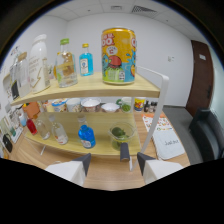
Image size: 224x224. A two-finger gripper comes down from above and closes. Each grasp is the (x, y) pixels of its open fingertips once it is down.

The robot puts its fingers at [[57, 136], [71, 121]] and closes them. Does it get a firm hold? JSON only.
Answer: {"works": false, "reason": "misses"}

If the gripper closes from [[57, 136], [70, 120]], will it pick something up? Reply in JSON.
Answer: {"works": false, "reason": "misses"}

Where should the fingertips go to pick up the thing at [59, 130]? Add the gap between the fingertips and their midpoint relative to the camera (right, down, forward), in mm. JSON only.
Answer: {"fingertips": [[46, 128], [64, 124]], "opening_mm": 59, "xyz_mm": [-151, 38, 195]}

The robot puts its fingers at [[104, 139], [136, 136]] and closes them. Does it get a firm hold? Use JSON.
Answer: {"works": true}

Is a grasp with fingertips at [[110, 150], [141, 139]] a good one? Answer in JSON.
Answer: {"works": true}

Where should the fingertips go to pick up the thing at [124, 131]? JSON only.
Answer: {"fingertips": [[104, 144], [137, 135]]}

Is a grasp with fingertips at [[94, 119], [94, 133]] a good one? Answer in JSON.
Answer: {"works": false, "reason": "misses"}

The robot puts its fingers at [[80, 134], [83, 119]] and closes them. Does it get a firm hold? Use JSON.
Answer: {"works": true}

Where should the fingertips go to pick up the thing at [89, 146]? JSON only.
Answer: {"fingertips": [[76, 129], [91, 126]]}

